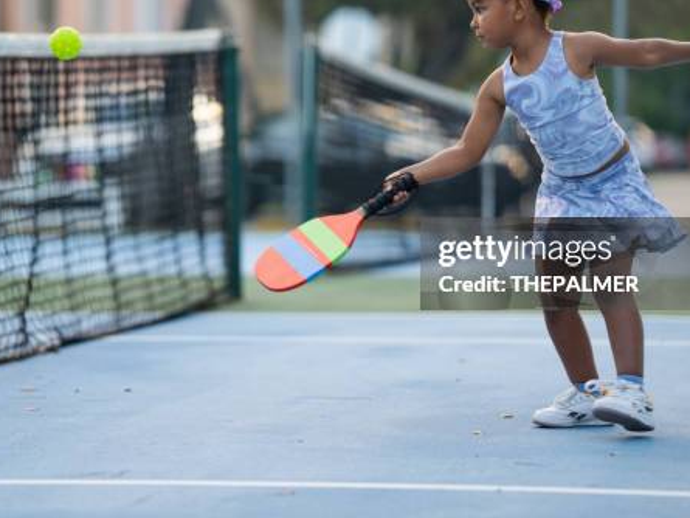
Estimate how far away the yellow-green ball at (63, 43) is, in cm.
902.3
